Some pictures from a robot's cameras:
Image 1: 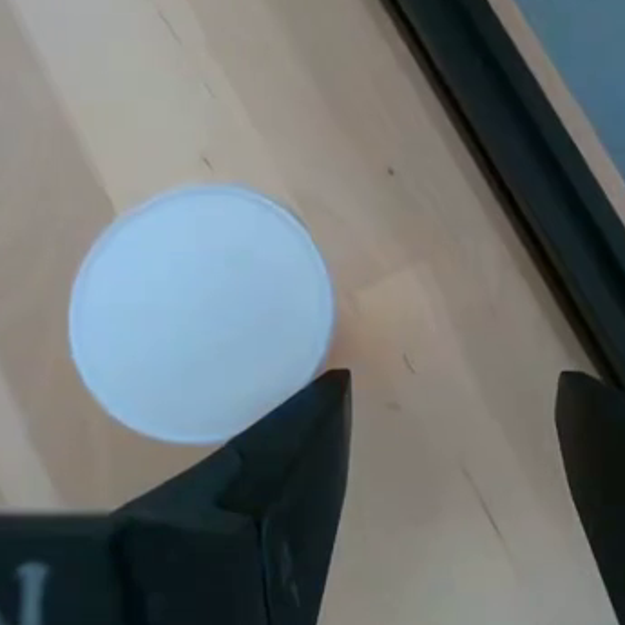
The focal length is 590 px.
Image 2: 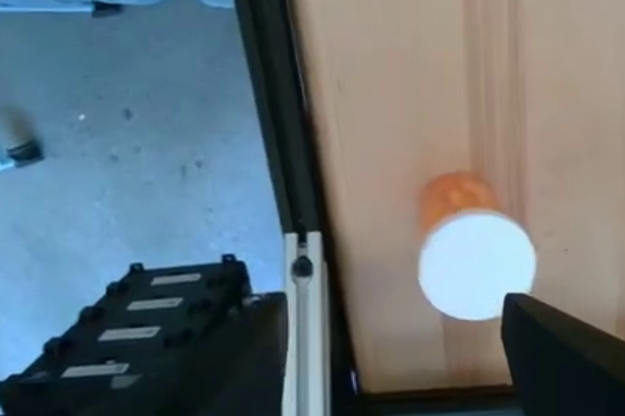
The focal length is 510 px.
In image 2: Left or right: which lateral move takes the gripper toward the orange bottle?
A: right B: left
A
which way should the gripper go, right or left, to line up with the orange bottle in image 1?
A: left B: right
A
